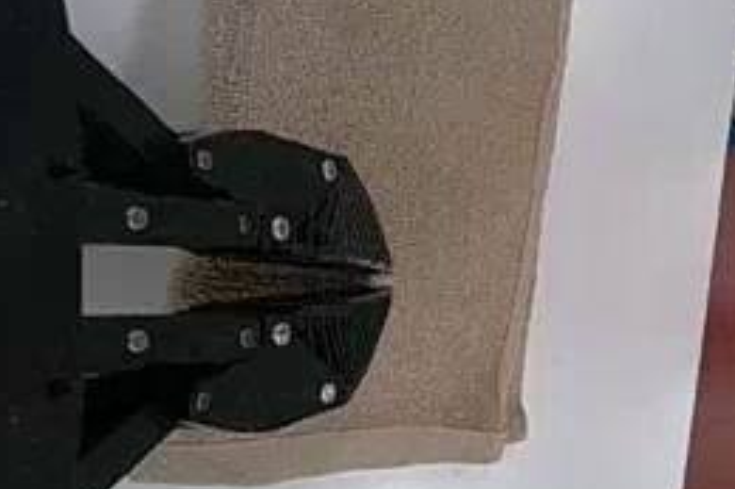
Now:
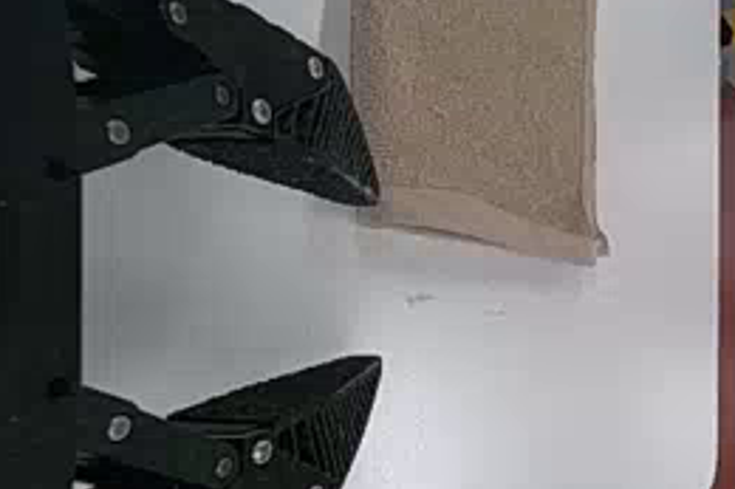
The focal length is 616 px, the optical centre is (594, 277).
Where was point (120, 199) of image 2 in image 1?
out of view
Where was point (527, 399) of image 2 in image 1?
[420, 485]
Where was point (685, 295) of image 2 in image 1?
[657, 360]
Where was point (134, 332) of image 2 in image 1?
out of view
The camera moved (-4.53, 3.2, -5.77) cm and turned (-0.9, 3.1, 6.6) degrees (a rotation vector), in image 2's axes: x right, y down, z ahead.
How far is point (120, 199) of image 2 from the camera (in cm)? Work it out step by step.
Match in image 1: out of view, so can't triangulate
Depth ≈ 18.6 cm
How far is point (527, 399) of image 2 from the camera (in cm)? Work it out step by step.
Match in image 1: (420, 485)
Lens distortion: small
With the camera's turn undone = (420, 485) rotated by (0.9, -3.1, -6.6) degrees = (410, 498)
Parallax in x = 410 - 527 = -117 px
Pixels from centre = 410 - 594 = -184 px
Depth = (focal length * move right - pixels from centre * move ahead) / parallax = (616 * (-4.53) - (-184) * (-5.77)) / (-117) = (-2790.48 - 1061.68) / (-117) = -3852.16 / (-117) = 32.9 cm
